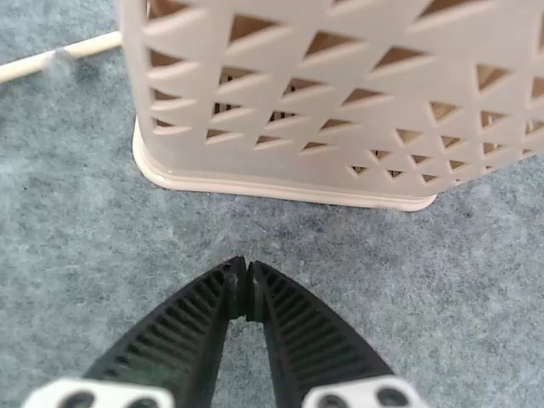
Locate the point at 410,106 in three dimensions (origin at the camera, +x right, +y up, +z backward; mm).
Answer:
(34, 25, -99)

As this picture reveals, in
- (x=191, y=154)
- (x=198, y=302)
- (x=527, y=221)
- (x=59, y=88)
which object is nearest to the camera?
(x=198, y=302)

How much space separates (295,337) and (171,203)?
0.084 m

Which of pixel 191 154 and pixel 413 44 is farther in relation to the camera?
pixel 191 154

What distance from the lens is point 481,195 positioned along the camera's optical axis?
7.56 inches

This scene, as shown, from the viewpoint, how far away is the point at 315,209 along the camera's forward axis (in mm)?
169

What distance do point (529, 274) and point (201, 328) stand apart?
168 mm

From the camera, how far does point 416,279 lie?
6.75 inches

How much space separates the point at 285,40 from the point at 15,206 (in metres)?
0.122

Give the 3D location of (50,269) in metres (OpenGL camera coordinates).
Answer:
(-0.082, -0.023, -0.138)

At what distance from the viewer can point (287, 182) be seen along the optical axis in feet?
0.509

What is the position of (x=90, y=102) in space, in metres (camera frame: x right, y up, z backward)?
(-0.077, 0.042, -0.158)

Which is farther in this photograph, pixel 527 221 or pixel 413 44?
pixel 527 221

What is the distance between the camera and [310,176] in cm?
14.8

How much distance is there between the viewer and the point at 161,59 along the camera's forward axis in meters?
0.088

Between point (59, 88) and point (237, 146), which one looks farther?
point (59, 88)

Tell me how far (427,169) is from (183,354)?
10.4 cm

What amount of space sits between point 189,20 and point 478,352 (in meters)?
0.174

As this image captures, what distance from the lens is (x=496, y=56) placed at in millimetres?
80

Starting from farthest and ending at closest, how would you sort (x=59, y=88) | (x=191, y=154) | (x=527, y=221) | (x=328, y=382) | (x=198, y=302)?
(x=527, y=221), (x=59, y=88), (x=191, y=154), (x=198, y=302), (x=328, y=382)

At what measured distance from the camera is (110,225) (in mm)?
147

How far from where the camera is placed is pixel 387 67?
0.280ft

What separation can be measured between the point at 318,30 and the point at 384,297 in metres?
0.123
